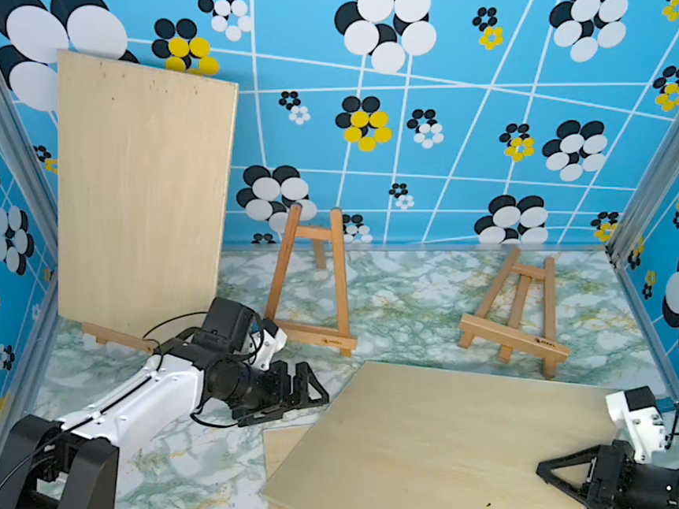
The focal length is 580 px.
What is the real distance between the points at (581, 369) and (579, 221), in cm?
33.8
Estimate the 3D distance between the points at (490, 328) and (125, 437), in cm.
72.6
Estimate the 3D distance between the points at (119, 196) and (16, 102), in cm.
28.2
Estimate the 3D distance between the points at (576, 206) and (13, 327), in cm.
114.5
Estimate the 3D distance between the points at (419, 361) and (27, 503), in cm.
71.9
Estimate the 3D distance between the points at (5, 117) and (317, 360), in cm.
68.6
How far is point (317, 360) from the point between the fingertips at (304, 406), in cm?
18.4
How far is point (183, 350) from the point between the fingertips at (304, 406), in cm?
27.0
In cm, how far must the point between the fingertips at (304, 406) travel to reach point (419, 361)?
27.4
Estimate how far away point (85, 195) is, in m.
0.944
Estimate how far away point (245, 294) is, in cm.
115.7
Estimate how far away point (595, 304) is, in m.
1.132
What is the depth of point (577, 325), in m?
1.098
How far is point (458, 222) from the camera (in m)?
1.235
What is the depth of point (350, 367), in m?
1.044
